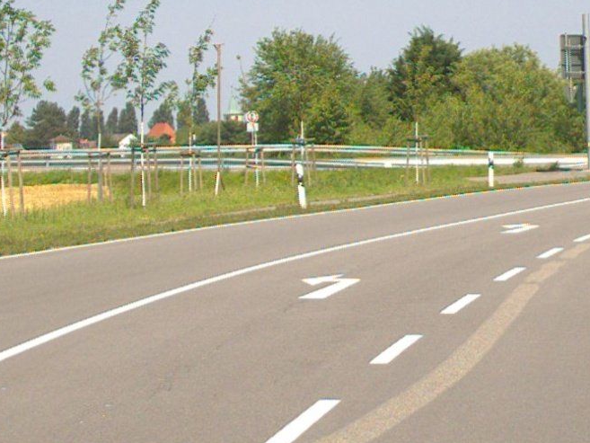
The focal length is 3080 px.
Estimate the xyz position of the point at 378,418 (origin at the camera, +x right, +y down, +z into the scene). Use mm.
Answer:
(438, 1028, 16198)

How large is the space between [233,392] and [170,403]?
81 cm

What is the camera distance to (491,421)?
15868mm

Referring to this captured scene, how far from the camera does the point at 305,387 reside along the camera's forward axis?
18.3 m

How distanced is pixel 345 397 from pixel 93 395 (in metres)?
1.43

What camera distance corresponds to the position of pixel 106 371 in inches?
758

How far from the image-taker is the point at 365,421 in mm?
15836

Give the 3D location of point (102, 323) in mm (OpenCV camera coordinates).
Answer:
(-1505, 790, 24120)

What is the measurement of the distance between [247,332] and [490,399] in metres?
6.03

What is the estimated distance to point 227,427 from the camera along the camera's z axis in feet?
51.5

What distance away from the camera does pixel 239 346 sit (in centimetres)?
2169

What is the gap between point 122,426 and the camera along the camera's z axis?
52.0 ft

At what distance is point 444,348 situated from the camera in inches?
845

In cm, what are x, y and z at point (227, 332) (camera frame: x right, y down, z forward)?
(-51, 83, 2315)

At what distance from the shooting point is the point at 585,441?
587 inches
